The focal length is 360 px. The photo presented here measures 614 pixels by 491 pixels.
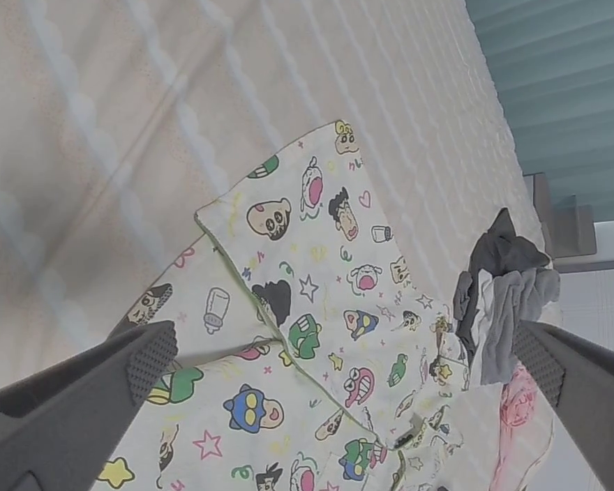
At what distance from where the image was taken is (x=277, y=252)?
1.112ft

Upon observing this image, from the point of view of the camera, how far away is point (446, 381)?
0.62m

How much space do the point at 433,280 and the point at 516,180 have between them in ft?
2.75

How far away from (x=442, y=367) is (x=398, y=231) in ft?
0.89

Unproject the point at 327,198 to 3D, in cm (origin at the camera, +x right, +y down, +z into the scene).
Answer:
(2.2, -5.1, 40.0)

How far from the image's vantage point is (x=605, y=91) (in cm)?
110.5

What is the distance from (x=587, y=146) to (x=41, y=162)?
1896 millimetres

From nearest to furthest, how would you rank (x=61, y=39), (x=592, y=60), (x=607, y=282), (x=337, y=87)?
(x=61, y=39)
(x=337, y=87)
(x=592, y=60)
(x=607, y=282)

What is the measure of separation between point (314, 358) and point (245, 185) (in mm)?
186

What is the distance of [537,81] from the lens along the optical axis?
1230 mm

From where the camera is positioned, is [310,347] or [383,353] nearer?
[310,347]

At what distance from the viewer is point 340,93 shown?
42.2 cm

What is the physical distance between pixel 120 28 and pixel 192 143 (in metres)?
0.10

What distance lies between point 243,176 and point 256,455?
24.6 centimetres

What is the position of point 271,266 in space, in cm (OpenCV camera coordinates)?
(-3.2, 1.9, 33.2)

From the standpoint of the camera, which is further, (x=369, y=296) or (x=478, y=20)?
(x=478, y=20)

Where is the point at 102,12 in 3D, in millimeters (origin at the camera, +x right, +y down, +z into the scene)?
(-157, -159, 209)

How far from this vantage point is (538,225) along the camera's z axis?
1.38 m

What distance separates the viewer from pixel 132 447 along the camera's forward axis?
21.5cm

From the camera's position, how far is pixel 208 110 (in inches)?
11.20

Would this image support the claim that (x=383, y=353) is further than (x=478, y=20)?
No

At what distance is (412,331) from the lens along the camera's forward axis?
537mm

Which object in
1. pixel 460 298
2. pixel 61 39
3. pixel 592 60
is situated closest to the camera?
pixel 61 39
